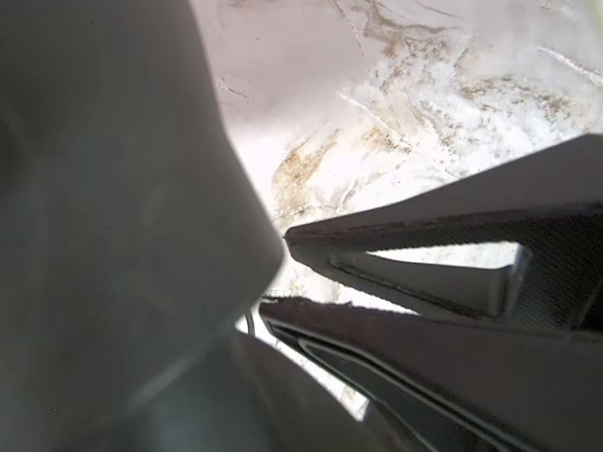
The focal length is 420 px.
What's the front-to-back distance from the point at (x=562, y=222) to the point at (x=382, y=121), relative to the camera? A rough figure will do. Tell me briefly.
The gap is 189 mm.
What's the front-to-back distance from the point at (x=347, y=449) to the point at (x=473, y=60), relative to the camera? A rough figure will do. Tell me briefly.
The gap is 248 mm.
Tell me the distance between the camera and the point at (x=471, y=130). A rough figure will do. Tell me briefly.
The point at (x=471, y=130) sits about 316 mm away.
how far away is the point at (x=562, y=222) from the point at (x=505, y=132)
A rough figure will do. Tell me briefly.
Approximately 246 mm.
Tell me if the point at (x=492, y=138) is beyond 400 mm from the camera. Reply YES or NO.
NO.
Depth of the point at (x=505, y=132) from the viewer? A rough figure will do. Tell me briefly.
Depth: 326 mm.
